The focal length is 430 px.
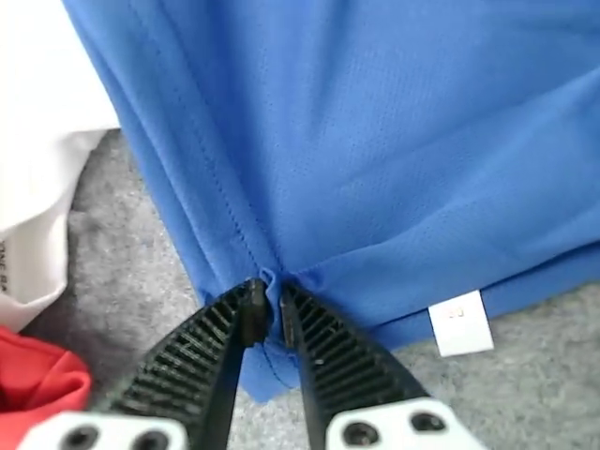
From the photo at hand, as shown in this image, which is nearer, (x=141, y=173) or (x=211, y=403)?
(x=211, y=403)

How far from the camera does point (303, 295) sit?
0.379ft

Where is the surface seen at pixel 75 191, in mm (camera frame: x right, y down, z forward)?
(-74, -10, 148)

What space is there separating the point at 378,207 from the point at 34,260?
4.79 inches

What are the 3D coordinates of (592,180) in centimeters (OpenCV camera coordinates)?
(8.2, -1.1, 11.5)

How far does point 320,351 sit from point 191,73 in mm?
90

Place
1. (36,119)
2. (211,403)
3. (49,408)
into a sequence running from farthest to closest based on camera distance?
(36,119), (49,408), (211,403)

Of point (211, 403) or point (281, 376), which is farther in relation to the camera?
point (281, 376)

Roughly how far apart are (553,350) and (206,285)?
0.349ft

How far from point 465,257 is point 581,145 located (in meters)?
0.043

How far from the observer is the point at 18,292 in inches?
5.86

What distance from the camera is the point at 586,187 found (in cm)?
11.6

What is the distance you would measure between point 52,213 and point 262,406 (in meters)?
0.098

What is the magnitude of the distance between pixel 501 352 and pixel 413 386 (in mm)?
60

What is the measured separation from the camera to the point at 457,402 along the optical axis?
13.2 cm

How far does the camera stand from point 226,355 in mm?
95

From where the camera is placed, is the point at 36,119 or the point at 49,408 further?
the point at 36,119

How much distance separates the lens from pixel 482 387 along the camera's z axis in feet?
0.428

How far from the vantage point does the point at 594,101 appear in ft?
0.379

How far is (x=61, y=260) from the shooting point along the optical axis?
0.493 feet

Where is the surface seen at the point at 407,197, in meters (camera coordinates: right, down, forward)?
(0.034, -0.007, 0.126)

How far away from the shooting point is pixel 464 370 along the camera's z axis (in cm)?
13.1

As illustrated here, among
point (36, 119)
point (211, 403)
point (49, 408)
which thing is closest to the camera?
point (211, 403)
